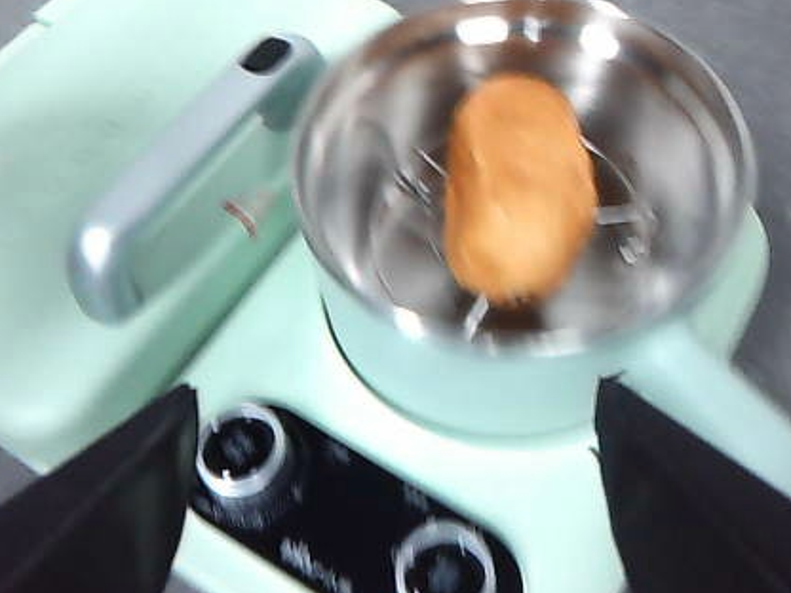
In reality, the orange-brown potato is 5.3cm wide.
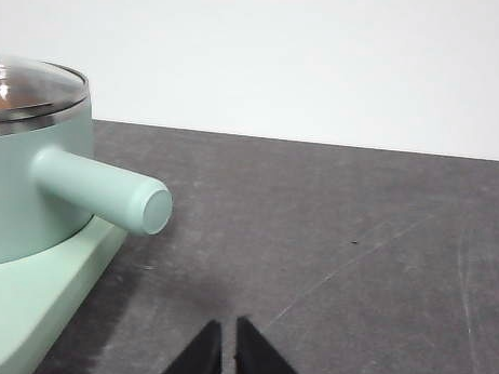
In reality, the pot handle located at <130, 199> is 2.7cm wide.
